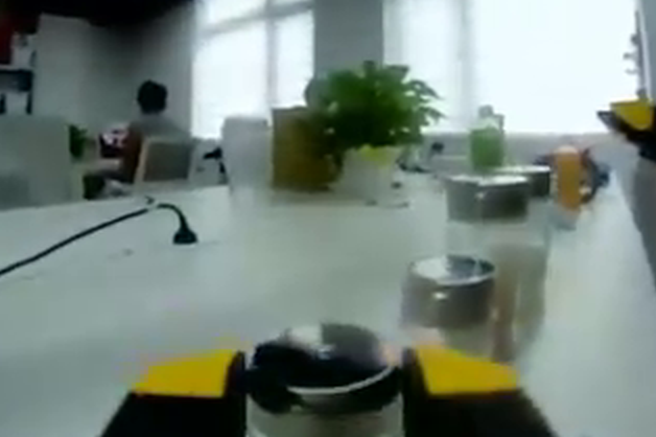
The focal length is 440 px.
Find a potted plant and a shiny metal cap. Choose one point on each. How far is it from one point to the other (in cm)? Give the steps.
Potted plant: pixel (372, 111), depth ≈ 110.9 cm
Shiny metal cap: pixel (475, 197), depth ≈ 25.9 cm
Offset across the image ≈ 14.5 cm
Depth offset = 110.9 - 25.9 = 85.0 cm
Total distance = √(offset across the image² + depth offset²) = √(14.5² + 85.0²) = 86.2 cm
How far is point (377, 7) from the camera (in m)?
3.078
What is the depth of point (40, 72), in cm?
432.3
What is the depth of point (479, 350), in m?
0.180
